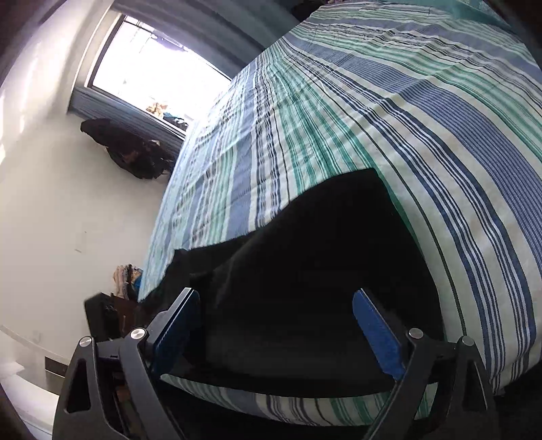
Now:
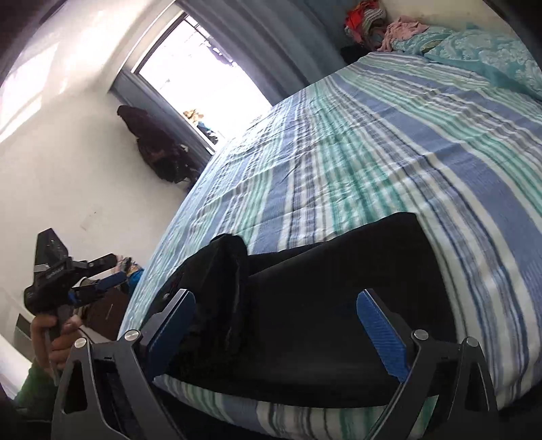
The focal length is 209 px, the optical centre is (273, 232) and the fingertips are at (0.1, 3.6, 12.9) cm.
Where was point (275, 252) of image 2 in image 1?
[245, 234]
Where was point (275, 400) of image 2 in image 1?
[275, 392]
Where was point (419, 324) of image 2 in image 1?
[407, 307]
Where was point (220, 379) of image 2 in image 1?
[222, 374]
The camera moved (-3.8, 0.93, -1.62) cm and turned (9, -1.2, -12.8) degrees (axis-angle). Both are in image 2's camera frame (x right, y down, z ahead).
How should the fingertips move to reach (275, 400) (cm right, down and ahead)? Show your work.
In image 1: (275, 392)
Lens distortion: too large to triangulate
Estimated depth ≈ 14.3 cm
Right of the camera ≈ 0.2 cm
Down from the camera ≈ 15.1 cm
From the fingertips = (right, down, depth) − fingertips = (0.2, 15.1, 14.3) − (0.1, 3.6, 12.9) = (0.1, 11.5, 1.4) cm
Between the fingers? no
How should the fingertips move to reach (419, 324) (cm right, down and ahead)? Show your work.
In image 1: (407, 307)
Lens distortion: too large to triangulate
Estimated depth ≈ 11.3 cm
Right of the camera ≈ 10.5 cm
Down from the camera ≈ 6.6 cm
From the fingertips = (right, down, depth) − fingertips = (10.5, 6.6, 11.3) − (0.1, 3.6, 12.9) = (10.4, 3.0, -1.6) cm
Between the fingers? no
